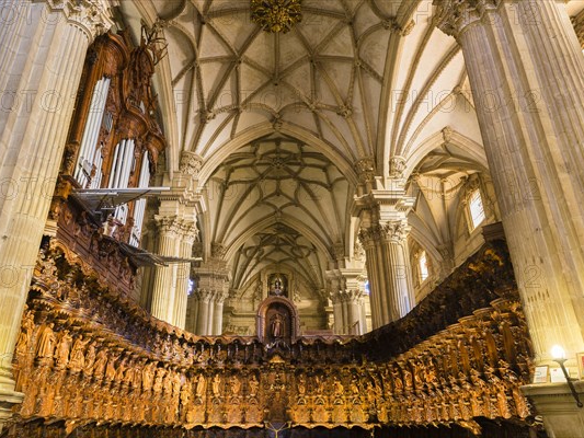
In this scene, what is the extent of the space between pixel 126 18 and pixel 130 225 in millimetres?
6928

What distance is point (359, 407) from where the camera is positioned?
491 inches

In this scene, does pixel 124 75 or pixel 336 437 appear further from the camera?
pixel 336 437

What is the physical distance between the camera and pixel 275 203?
24840 mm

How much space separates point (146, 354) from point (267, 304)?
5.14 metres

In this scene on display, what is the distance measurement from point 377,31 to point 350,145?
4.34m

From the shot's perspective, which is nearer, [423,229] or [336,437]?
[336,437]

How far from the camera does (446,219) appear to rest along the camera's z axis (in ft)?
65.8

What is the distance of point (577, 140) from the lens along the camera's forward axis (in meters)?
4.96

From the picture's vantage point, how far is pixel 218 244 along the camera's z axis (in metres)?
22.4

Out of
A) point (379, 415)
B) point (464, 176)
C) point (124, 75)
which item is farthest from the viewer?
point (464, 176)

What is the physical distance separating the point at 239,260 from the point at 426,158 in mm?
16065

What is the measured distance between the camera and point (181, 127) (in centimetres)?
1529

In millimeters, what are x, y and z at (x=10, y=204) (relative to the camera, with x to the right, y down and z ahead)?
(-3300, -174, 4756)

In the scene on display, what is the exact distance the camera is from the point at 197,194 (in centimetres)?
1474

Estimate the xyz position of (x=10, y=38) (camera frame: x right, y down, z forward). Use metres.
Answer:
(-3.80, -2.43, 5.48)

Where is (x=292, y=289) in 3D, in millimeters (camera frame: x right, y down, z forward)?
(-13, 5278, 30968)

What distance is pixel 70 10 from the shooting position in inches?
240

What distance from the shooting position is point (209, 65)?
601 inches

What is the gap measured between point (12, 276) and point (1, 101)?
90.1 inches

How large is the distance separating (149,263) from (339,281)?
14.0 meters

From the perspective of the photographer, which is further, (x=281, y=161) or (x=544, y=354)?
(x=281, y=161)

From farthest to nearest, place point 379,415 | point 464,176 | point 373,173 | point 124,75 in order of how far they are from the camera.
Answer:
point 464,176 → point 373,173 → point 379,415 → point 124,75
